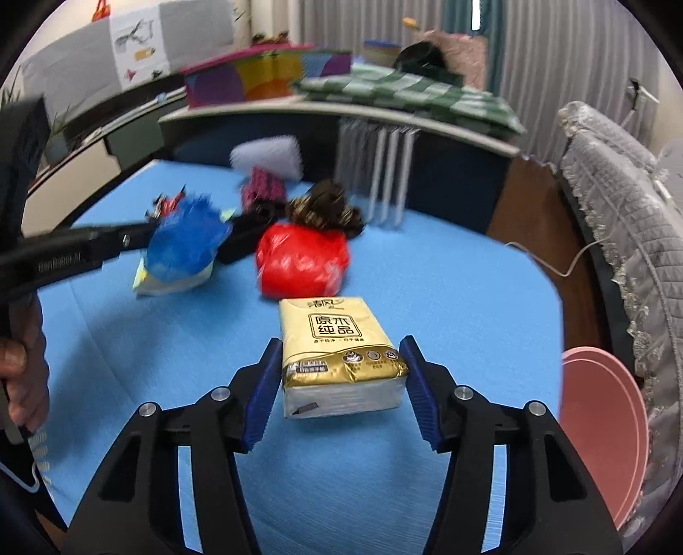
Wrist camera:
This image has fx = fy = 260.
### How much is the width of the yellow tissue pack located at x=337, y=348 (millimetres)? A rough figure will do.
51

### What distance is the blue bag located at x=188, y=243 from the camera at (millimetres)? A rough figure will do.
130

